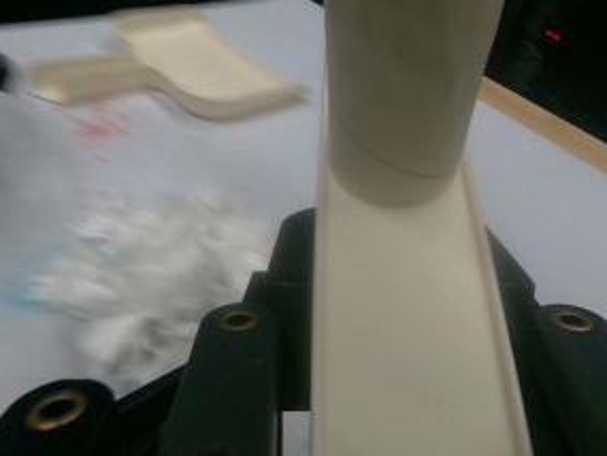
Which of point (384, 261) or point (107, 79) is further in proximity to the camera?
point (107, 79)

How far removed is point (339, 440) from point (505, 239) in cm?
27.0

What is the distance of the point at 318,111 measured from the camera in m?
0.388

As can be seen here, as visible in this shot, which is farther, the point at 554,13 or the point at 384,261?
the point at 554,13

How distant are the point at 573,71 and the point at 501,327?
1.928 metres

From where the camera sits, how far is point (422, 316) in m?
0.074

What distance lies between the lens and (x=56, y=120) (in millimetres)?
336

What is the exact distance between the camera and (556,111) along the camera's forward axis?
5.621ft

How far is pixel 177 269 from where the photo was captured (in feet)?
0.799

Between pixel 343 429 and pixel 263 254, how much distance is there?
0.204 m

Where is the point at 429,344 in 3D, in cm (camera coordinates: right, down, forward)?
(2.0, 1.8, 7.1)

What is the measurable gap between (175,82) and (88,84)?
61mm

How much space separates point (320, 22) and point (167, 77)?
0.239 meters

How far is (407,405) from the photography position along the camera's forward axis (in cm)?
6.5

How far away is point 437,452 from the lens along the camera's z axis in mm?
61

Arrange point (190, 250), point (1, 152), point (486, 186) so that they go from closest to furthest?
point (190, 250) → point (1, 152) → point (486, 186)

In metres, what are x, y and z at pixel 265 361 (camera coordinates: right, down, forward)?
(-0.005, 0.018, 0.064)

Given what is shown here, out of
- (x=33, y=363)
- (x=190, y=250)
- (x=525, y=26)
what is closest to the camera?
(x=33, y=363)

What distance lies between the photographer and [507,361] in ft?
0.222

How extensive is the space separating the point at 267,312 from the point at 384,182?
0.034 meters

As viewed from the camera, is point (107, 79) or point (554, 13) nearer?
point (107, 79)

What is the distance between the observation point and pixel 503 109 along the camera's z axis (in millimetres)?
466

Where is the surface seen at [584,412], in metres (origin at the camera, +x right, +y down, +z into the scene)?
(0.034, 0.022, 0.053)
